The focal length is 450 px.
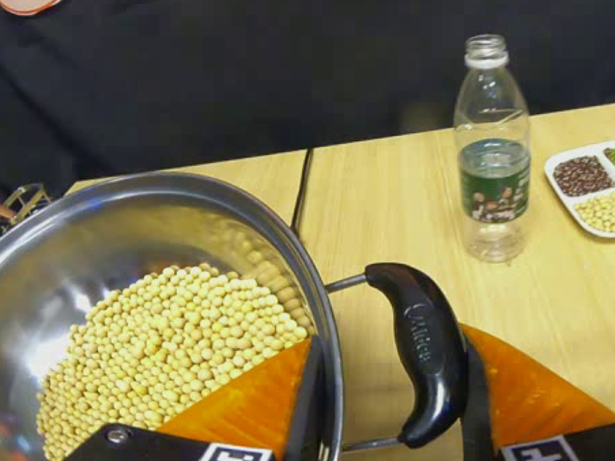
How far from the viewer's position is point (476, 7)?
48.0cm

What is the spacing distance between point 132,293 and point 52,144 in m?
0.677

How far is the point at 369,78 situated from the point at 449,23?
147 millimetres

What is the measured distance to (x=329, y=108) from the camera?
2.057 ft

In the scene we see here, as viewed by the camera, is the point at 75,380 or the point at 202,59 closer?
the point at 75,380

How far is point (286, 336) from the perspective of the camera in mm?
200

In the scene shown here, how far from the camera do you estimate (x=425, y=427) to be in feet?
0.355

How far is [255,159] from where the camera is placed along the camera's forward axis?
621 mm

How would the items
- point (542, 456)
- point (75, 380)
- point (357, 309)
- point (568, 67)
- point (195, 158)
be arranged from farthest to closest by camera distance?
1. point (195, 158)
2. point (568, 67)
3. point (357, 309)
4. point (75, 380)
5. point (542, 456)

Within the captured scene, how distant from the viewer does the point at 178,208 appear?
0.231 m

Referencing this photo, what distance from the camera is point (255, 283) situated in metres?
0.226

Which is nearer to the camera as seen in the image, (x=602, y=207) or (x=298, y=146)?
(x=602, y=207)

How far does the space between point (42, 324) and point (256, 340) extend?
153 millimetres

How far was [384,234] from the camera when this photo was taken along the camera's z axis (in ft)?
1.442

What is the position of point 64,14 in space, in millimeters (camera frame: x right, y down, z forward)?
(-403, -347, 524)

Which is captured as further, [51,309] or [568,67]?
[568,67]

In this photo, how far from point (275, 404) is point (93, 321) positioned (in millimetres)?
186

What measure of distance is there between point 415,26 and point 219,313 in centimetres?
50.3

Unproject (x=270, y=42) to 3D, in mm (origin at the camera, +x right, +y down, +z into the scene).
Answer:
(-60, -291, 551)

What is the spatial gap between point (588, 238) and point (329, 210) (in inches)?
10.96

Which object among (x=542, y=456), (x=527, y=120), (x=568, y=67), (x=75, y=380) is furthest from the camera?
(x=568, y=67)

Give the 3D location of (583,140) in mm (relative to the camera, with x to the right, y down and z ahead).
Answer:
(339, -114, 448)

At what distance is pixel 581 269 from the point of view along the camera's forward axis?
0.327 meters
